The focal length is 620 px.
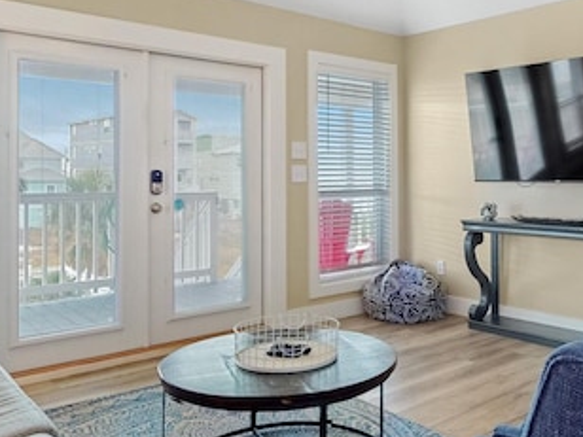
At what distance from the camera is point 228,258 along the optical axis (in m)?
4.45

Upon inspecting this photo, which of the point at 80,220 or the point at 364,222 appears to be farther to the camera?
the point at 364,222

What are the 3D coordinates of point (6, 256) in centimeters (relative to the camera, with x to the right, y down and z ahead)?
(-157, 20, 367)

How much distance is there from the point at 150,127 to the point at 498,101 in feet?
7.84

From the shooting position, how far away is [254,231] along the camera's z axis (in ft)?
14.8

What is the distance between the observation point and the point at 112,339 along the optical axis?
401 cm

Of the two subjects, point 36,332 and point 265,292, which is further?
point 265,292

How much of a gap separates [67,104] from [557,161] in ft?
10.2

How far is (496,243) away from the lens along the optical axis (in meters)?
4.51

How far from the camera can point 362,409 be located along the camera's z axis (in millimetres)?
3096

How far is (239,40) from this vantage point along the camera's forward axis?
4288 millimetres

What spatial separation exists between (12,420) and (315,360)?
0.95 meters

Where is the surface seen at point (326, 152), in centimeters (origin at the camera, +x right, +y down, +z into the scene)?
(29, -53, 487)

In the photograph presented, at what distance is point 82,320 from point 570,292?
3.23m

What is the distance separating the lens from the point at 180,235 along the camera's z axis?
4.22 m

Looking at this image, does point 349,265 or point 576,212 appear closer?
point 576,212

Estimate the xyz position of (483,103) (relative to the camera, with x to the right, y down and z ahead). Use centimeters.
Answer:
(141, -85, 433)

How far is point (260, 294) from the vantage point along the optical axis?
14.9 ft

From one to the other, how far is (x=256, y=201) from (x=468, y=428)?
7.46 ft

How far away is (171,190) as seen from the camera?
4.13 m

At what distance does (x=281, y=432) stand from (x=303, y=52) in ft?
9.29
